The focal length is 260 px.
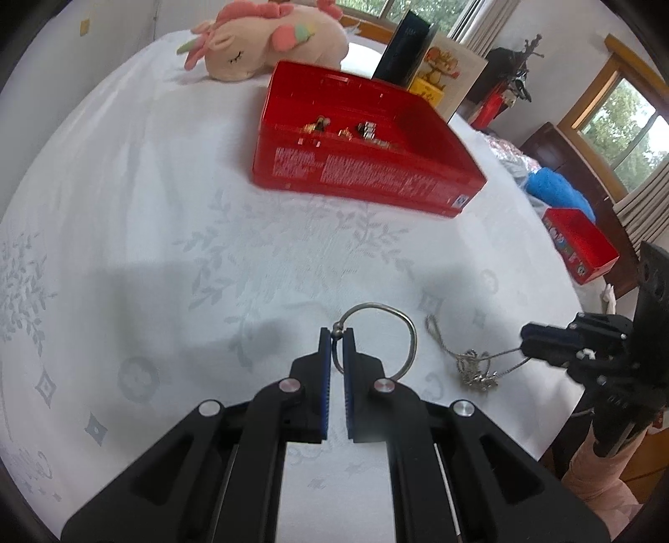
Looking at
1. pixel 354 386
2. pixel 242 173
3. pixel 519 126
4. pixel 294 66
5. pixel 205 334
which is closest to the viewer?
pixel 354 386

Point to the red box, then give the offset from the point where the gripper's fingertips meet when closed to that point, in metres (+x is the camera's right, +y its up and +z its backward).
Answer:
[368, 176], offset (0.031, 0.126, -0.094)

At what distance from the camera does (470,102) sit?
1785mm

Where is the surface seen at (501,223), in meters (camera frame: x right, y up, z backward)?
(0.263, 0.081, -0.339)

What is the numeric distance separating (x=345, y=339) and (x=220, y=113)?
1.078 feet

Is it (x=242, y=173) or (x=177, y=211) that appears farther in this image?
(x=242, y=173)

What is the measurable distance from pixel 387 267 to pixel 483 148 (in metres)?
0.529

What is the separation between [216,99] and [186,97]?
5.5cm

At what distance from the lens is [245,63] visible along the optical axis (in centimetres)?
28.9

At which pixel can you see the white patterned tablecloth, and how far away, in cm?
(167, 250), 16.8 cm

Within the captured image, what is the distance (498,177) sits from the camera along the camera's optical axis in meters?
0.441

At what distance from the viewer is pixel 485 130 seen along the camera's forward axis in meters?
1.907

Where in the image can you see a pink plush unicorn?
(267, 40)

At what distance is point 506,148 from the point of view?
5.634 ft

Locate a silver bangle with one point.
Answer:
[386, 334]

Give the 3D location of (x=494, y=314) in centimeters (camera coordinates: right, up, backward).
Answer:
(17.3, -4.3, -23.8)

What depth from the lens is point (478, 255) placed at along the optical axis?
0.275 m

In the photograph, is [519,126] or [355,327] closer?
[355,327]

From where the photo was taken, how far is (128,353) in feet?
0.411

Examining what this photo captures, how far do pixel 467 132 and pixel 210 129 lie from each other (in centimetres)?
59.8

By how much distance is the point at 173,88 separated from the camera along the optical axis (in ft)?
0.914
